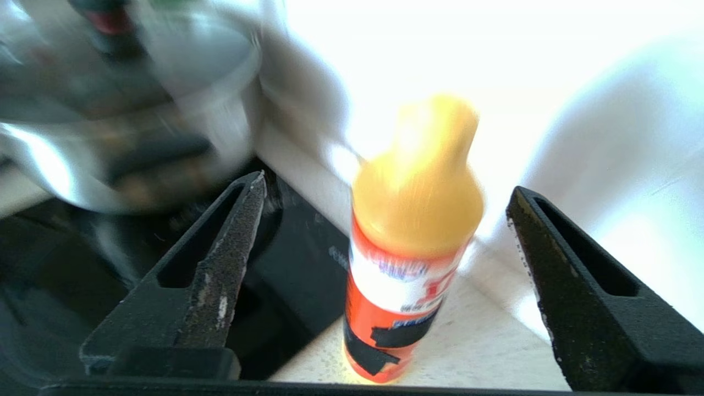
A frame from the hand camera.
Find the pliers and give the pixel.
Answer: This photo doesn't show any pliers.
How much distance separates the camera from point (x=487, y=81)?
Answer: 27.1 cm
